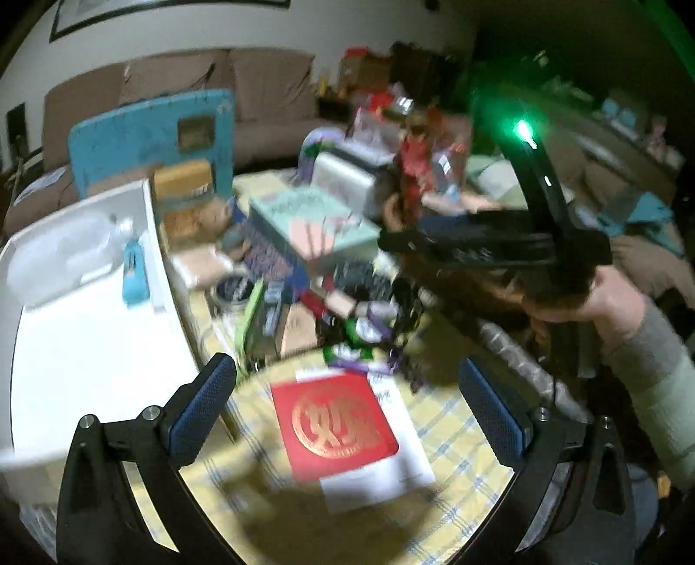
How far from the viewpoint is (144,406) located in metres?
0.183

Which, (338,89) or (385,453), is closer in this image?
(385,453)

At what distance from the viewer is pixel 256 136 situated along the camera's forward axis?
1030mm

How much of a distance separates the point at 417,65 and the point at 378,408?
8.442 ft

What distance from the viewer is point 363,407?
0.762ft

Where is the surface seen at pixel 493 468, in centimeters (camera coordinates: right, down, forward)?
(14.7, 18.7, 18.8)

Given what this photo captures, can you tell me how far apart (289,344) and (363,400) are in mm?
92

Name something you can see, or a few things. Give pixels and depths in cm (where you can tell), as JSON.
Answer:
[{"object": "small blue packet", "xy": [134, 274], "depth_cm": 26.5}, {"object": "yellow checked cloth", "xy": [452, 430], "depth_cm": 22.3}, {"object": "tan box", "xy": [183, 185], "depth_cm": 29.6}, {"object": "white tray", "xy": [87, 348]}]

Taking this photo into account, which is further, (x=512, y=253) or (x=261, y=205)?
(x=261, y=205)

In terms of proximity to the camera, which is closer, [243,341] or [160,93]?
[243,341]

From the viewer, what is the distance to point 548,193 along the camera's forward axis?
11.2 centimetres

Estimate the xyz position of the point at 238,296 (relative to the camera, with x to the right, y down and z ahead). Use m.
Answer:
(-0.129, 0.019, 0.302)

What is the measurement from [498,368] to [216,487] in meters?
0.336

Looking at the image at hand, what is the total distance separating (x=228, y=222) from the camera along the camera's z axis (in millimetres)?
330

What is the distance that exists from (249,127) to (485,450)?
145.4 centimetres

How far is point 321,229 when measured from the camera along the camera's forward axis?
380 millimetres

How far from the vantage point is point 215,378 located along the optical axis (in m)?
0.088

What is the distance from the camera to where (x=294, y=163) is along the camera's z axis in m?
1.162
